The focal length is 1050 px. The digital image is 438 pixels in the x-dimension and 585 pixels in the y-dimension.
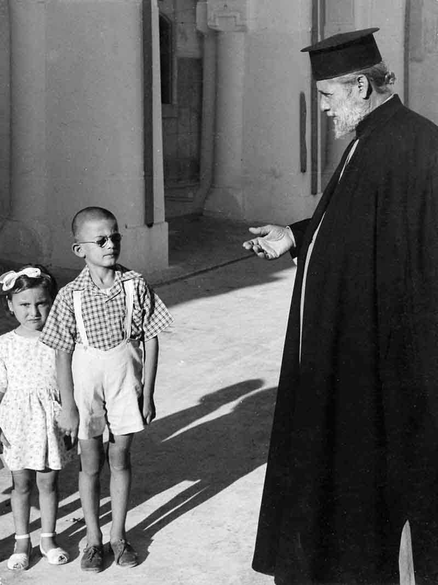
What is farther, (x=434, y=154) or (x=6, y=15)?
(x=6, y=15)

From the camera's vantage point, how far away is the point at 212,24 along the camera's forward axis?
1261 centimetres

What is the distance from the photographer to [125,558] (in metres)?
3.90

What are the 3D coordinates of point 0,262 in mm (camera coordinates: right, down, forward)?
(-1997, -277, 9594)

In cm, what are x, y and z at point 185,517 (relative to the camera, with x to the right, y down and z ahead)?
(-14, 94, 440)

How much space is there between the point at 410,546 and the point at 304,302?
0.89 m

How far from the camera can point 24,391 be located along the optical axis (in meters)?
3.89

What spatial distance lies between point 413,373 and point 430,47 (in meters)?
15.9

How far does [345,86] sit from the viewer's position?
3506 mm

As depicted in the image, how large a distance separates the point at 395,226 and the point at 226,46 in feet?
32.2

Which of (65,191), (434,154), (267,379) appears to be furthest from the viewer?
(65,191)

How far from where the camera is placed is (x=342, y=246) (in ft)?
11.2

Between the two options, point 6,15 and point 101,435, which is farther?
point 6,15

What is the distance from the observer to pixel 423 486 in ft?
11.2

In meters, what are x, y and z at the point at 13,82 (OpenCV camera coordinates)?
(-1.86, -1.89, 9.48)

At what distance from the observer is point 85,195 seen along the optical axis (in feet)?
30.6

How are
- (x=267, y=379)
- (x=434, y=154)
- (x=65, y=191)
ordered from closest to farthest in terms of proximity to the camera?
(x=434, y=154) → (x=267, y=379) → (x=65, y=191)

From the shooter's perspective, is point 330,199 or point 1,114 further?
point 1,114

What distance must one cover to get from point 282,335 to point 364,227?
427 centimetres

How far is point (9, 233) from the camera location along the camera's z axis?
9656 millimetres

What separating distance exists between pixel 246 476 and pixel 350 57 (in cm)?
218

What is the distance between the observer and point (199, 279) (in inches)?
380

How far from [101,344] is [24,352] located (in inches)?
12.6
